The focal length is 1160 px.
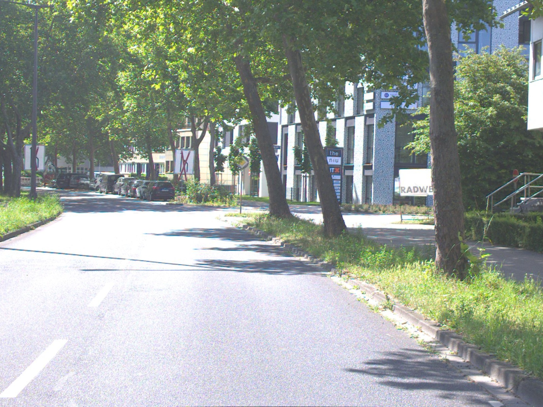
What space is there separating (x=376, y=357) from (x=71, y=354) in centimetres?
277

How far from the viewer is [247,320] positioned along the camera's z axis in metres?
13.2

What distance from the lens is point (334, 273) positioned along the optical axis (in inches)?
790

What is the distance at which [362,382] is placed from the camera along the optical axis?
9336mm

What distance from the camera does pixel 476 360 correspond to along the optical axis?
402 inches

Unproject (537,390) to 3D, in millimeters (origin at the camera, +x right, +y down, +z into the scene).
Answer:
(1940, 1358, 8485)

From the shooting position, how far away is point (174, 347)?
11021mm

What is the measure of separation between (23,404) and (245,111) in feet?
116

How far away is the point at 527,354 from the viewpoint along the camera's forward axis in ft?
31.4

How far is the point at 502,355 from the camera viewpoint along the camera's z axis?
9.90 metres

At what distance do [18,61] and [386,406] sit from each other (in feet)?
201

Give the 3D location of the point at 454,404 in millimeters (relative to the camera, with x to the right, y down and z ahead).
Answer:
(1328, 1448, 8460)

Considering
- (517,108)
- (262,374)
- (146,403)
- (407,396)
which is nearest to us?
(146,403)

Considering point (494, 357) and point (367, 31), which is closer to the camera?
point (494, 357)

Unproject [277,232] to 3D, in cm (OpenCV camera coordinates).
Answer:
(17, 89, 3518)

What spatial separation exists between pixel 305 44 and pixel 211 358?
64.8 ft

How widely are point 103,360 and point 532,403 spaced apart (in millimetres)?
3789

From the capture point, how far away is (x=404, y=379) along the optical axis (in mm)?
9562

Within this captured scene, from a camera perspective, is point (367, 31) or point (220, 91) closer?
point (367, 31)

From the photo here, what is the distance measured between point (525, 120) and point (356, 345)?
4140 centimetres

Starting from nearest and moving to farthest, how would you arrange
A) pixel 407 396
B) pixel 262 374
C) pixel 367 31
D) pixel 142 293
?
pixel 407 396 < pixel 262 374 < pixel 142 293 < pixel 367 31

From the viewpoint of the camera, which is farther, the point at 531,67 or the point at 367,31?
the point at 531,67

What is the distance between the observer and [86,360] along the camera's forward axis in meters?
10.2
